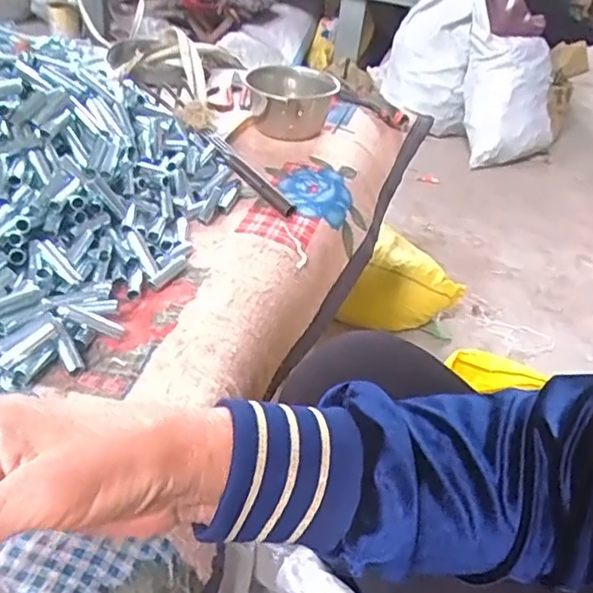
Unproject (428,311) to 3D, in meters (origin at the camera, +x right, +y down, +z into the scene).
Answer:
(0.277, 0.031, 1.300)

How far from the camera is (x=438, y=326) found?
1363mm

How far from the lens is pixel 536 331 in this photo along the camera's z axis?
140.8 cm

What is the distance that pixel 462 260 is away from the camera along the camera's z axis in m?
1.681

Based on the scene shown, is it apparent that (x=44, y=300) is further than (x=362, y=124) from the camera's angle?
No

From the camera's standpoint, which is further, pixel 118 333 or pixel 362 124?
pixel 362 124

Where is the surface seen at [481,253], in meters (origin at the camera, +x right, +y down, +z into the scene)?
(0.507, -0.117, 1.697)

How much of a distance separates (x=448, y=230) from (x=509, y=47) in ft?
2.556

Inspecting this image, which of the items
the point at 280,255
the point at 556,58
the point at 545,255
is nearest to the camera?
the point at 280,255

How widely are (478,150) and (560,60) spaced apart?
0.547m

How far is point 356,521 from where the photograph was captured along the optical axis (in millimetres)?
283

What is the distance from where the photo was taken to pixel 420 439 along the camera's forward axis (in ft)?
0.982

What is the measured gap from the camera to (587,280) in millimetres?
1612

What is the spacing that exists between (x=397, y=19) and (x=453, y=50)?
364mm

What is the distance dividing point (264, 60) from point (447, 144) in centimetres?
79.3

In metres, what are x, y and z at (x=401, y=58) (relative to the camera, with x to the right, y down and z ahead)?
(0.340, -0.775, 2.014)

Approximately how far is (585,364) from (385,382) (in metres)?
1.073

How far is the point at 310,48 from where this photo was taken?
255.9 cm

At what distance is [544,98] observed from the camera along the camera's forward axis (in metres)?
2.218

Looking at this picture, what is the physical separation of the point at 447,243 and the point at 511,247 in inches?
7.08

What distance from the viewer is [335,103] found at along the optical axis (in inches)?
35.58

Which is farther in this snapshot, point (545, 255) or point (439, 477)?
point (545, 255)

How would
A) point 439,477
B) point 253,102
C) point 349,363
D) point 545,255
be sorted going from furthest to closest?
point 545,255
point 253,102
point 349,363
point 439,477
